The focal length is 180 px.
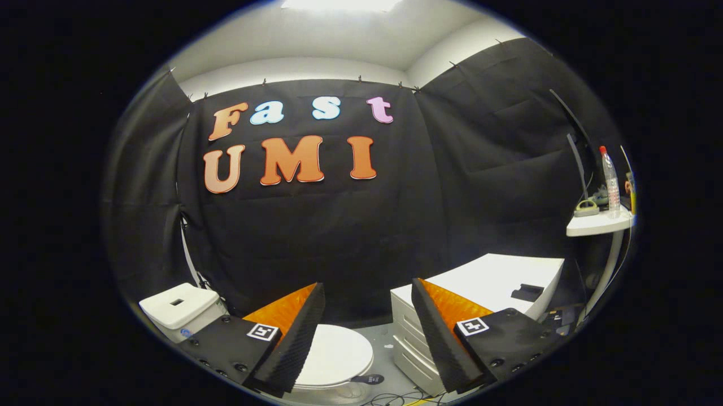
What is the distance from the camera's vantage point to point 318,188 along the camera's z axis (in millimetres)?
1052

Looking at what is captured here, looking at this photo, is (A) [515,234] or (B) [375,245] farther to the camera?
(B) [375,245]

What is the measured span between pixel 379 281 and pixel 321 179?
0.869 metres

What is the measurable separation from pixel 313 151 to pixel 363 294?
1.139 metres

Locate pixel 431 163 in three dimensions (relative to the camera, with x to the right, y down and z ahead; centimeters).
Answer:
(47.2, -35.4, 124.3)

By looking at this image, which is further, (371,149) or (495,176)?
(371,149)

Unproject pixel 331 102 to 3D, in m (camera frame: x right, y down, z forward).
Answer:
(-0.244, -0.829, 1.063)

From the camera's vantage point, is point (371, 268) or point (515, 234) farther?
point (371, 268)

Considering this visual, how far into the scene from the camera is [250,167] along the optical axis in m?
0.931

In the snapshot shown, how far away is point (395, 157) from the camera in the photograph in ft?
3.871

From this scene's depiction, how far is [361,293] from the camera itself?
112.8cm

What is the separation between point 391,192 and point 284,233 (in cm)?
73.7

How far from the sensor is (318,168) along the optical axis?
1.043m

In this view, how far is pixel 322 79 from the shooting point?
1.041 m

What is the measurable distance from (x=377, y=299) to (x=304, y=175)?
42.94 inches

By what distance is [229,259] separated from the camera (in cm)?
93.0

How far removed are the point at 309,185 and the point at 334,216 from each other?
25.5cm

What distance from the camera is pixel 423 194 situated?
1.222 metres

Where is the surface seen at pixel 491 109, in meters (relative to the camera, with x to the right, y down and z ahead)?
(0.723, -0.636, 0.710)

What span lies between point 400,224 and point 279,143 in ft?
3.230

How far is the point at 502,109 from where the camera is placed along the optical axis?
2.103ft
